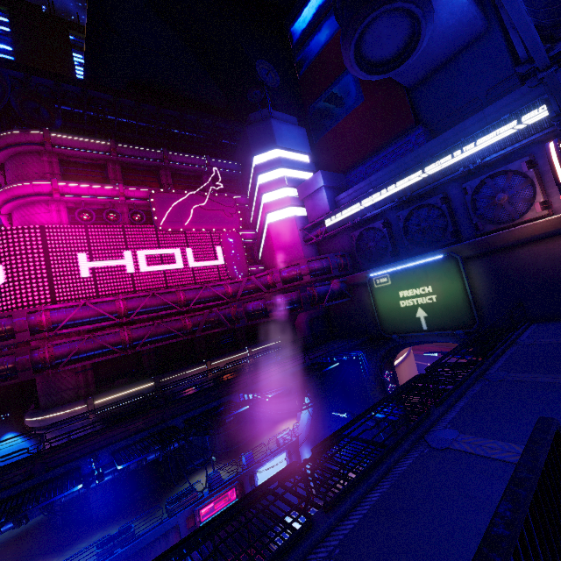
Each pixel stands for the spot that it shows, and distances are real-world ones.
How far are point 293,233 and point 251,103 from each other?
1045 inches

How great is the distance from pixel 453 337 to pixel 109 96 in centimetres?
4438

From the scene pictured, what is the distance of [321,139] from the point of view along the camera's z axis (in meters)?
39.5

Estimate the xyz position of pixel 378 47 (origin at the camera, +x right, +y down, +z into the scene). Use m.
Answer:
(6.92, -16.48, 19.86)

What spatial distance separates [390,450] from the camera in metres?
7.23

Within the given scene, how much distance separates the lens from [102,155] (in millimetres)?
27234

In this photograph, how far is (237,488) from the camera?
22.4 metres

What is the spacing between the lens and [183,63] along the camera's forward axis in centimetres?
5488

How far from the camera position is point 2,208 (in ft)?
78.7

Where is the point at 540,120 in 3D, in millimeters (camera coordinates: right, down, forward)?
(15274, -9401, 16484)

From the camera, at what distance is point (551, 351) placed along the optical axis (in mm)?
11836

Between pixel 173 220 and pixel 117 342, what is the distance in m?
13.0

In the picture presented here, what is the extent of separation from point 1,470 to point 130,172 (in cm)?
2605

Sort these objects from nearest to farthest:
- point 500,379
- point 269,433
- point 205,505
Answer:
1. point 500,379
2. point 205,505
3. point 269,433

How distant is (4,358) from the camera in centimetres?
1889

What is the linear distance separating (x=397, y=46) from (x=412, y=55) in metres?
1.25

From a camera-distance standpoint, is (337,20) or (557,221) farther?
(337,20)

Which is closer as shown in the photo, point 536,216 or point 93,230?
point 536,216

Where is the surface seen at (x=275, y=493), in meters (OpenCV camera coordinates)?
(-0.13, 5.53, 7.30)

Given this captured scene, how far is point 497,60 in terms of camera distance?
24.9 meters

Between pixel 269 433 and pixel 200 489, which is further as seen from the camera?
pixel 269 433

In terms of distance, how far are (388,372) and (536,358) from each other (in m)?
19.9

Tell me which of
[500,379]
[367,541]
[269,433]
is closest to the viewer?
[367,541]
